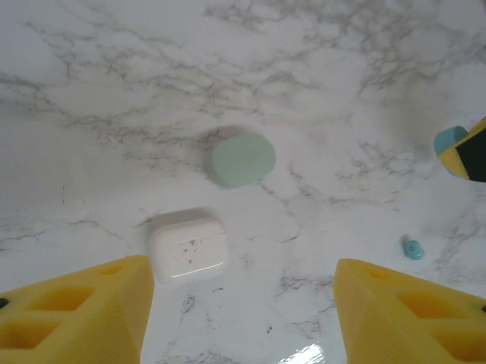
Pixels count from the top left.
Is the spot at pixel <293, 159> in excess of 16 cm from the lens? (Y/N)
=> Y
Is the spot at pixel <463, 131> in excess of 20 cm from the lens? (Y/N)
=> Y
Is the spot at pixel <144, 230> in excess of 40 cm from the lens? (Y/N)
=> N
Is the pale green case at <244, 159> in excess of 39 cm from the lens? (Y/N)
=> N
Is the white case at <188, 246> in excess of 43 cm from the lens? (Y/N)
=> N
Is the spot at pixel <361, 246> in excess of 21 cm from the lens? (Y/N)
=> Y
